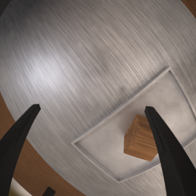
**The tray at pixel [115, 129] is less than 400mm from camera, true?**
yep

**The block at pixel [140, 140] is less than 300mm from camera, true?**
yep

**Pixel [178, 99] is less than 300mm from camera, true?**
yep

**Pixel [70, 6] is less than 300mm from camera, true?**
yep

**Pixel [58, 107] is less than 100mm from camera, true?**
nope

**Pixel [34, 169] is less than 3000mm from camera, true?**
yep

